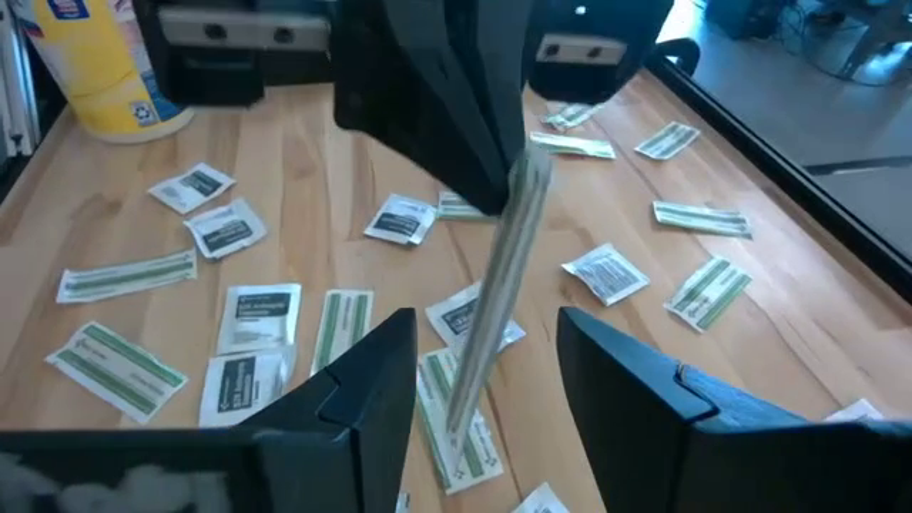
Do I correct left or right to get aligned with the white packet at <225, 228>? left
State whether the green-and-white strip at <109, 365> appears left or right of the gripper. left
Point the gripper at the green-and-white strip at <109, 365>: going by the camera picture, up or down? down
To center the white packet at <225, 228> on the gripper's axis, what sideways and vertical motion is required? 0.202 m to the left / 0.062 m down
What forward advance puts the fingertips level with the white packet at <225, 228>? around 0.273 m
